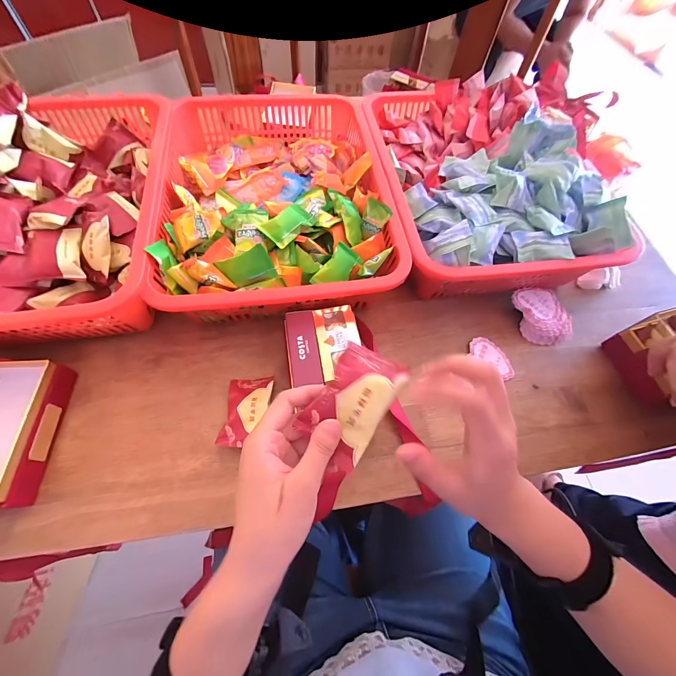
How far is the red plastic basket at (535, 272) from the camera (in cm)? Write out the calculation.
Edge pixels: (363, 100), (641, 253)
Real span ≈ 48.0 cm
Span in the image = sqrt((641 - 363)^2 + (253 - 100)^2) = 317 px
Focal length ≈ 320 px
Depth = focal length * real span / span in the image = 320 * 48.0 / 317 = 48.5 cm
